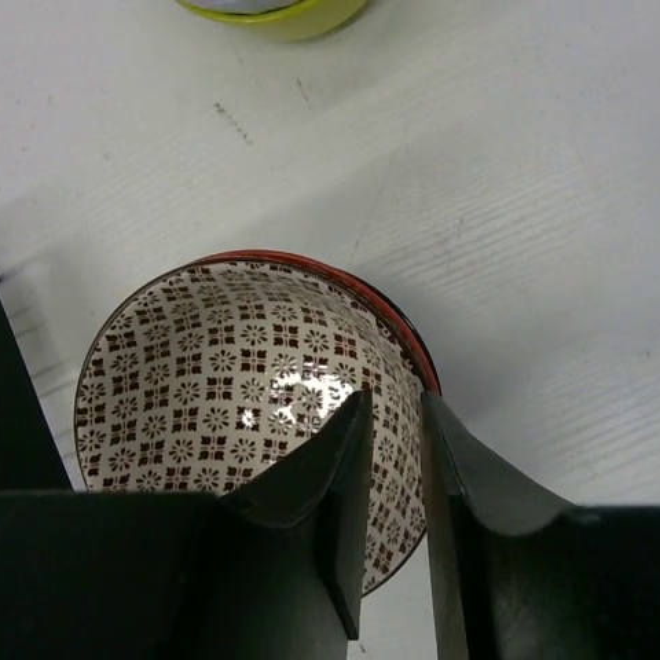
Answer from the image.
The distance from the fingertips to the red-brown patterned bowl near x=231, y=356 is 8.3 cm.
